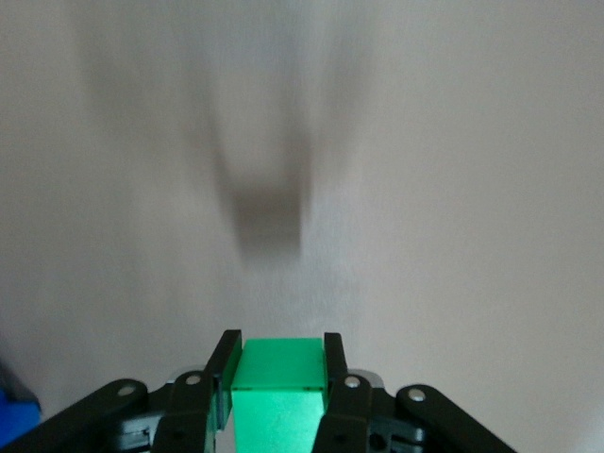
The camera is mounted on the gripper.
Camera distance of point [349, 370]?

13.0 centimeters.

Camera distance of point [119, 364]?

23.8 centimeters.

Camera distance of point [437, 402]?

10.6 centimeters.

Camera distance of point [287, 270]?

21.6 centimeters.

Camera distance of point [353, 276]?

22.0 centimeters.

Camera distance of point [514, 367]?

25.5 centimeters.

